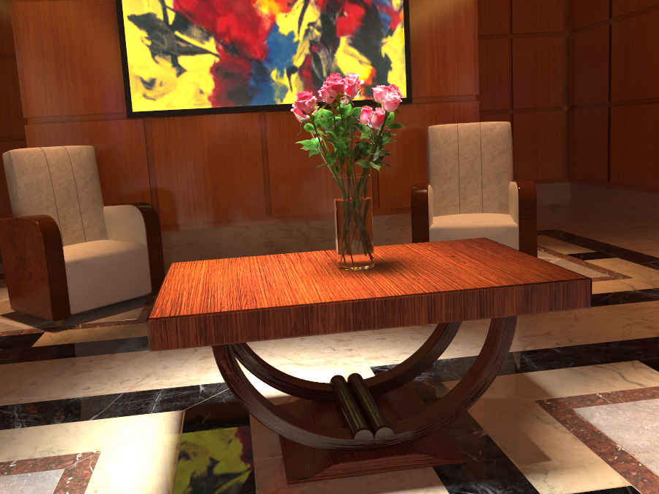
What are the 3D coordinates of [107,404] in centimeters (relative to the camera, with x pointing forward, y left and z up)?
(241, 83, -59)

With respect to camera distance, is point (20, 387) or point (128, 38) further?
point (128, 38)

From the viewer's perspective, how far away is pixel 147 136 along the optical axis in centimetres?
445

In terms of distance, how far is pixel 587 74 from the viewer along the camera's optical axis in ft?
22.2

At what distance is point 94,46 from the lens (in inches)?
169

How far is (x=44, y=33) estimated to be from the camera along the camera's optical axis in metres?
4.22

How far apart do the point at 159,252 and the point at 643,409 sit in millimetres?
2748

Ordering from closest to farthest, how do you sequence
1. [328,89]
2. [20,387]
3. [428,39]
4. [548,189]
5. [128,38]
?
[328,89]
[20,387]
[128,38]
[428,39]
[548,189]

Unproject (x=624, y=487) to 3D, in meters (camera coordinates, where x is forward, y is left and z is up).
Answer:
(1.72, -0.77, -0.63)

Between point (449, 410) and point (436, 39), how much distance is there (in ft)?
11.2

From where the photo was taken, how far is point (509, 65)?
23.0 ft

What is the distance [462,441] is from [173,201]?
3087 millimetres

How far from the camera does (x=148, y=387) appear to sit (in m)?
2.56

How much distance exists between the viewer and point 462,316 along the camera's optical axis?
1.70 m

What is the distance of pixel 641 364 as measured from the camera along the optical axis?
8.33 ft

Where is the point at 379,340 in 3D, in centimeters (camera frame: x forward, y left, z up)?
(299, -23, -43)

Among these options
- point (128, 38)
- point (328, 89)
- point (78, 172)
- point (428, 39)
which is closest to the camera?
point (328, 89)

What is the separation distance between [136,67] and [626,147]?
458cm

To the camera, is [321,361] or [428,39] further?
[428,39]

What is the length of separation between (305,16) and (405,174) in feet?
4.37

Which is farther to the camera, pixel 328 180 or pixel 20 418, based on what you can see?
pixel 328 180

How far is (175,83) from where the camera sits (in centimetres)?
434

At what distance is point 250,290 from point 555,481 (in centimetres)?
97
